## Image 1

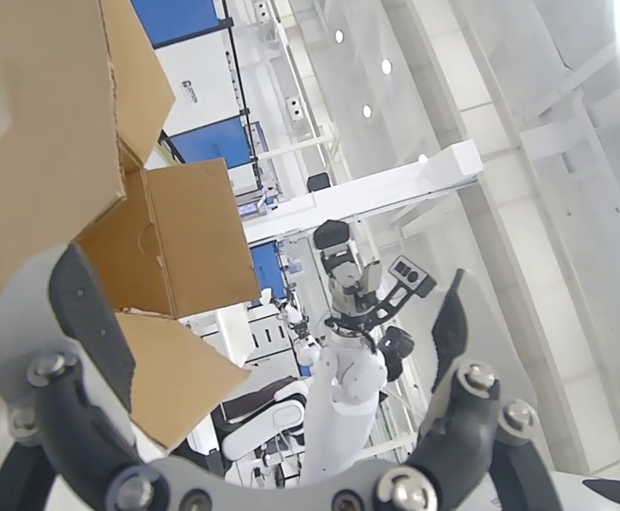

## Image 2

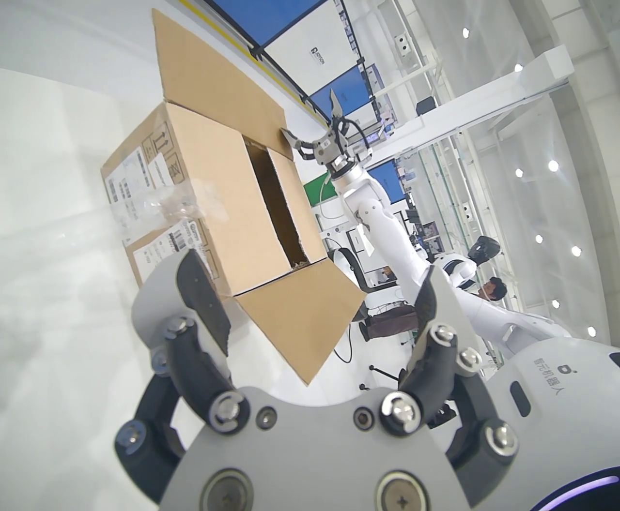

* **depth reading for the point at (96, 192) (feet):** 1.0
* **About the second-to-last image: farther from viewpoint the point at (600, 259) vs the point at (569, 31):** point at (600, 259)
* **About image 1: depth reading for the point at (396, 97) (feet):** 18.4
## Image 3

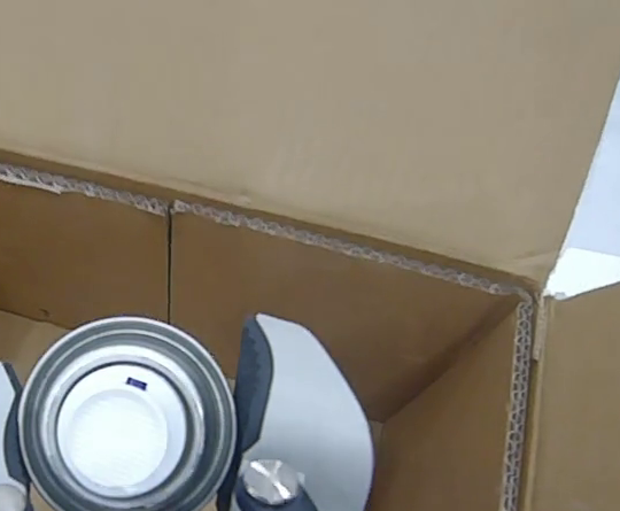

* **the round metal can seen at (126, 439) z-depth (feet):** 0.3
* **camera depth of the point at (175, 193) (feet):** 0.8
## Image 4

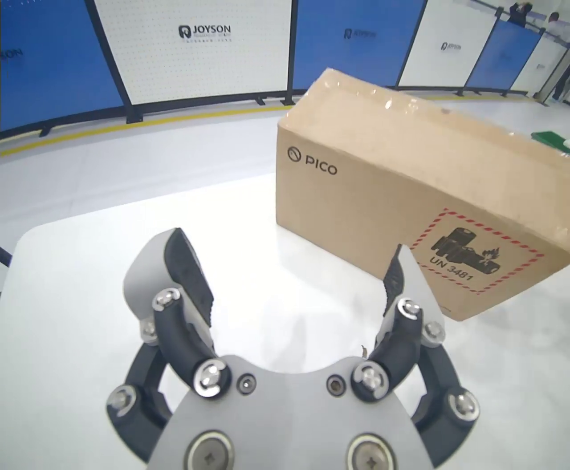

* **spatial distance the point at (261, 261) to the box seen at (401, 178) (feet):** 0.7
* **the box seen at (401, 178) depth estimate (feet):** 0.6
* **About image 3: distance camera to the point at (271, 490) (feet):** 0.3
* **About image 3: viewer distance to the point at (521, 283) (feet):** 0.8
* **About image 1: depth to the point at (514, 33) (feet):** 13.7
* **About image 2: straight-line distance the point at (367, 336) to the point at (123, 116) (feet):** 9.8
